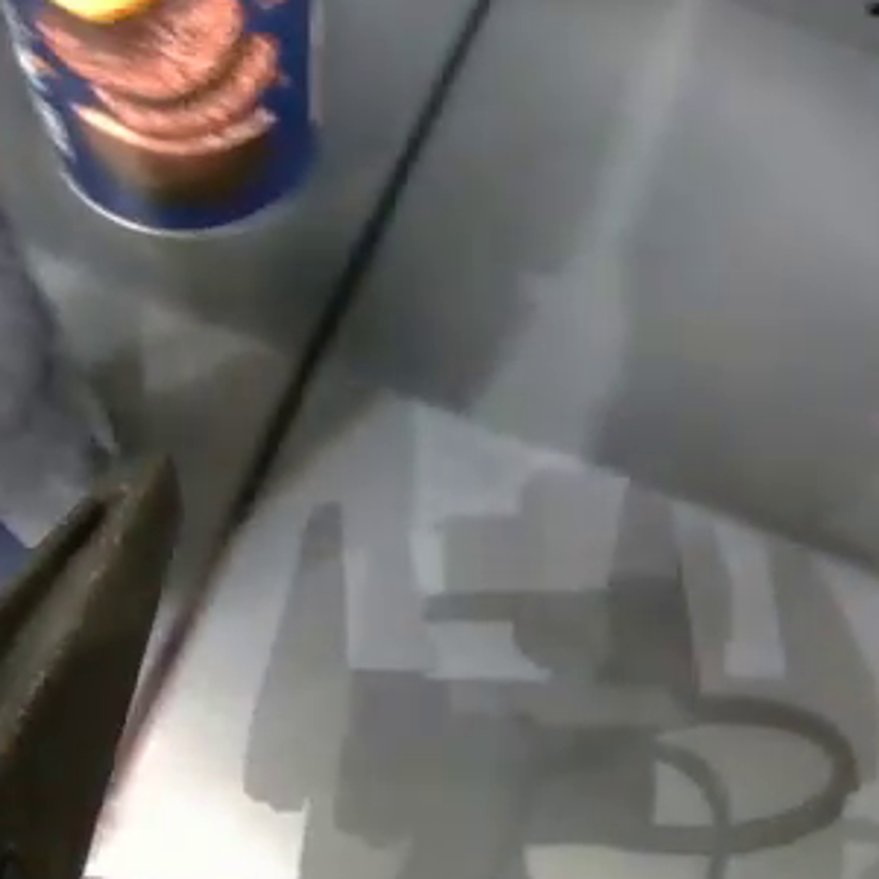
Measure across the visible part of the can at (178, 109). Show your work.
Real span ≈ 6.3 cm
Opposite edges: (39, 109), (314, 109)
Span in the image = 314 − 39 = 275 px
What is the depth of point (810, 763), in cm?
22.8
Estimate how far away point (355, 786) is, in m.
0.22
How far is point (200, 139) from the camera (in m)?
0.22
